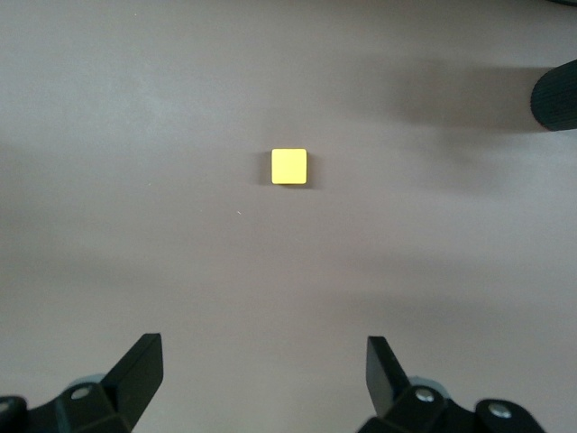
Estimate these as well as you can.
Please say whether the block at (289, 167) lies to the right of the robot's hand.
yep
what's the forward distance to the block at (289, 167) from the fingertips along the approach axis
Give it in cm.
35.5 centimeters
